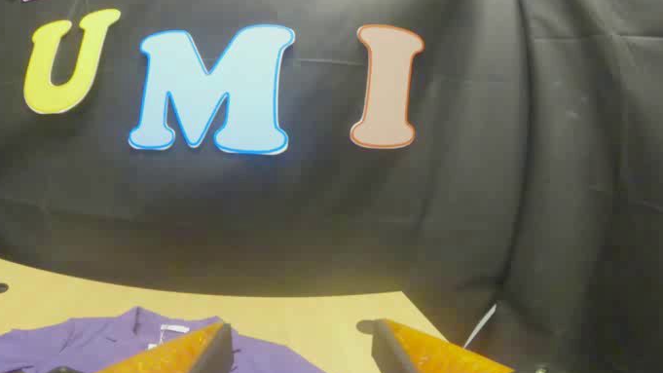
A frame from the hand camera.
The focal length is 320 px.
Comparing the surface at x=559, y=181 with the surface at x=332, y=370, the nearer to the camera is the surface at x=332, y=370.
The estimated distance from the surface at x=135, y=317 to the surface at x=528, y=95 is 39.8 inches.
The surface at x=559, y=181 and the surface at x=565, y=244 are 6.2 inches apart.
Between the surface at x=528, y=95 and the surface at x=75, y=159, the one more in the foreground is the surface at x=75, y=159.
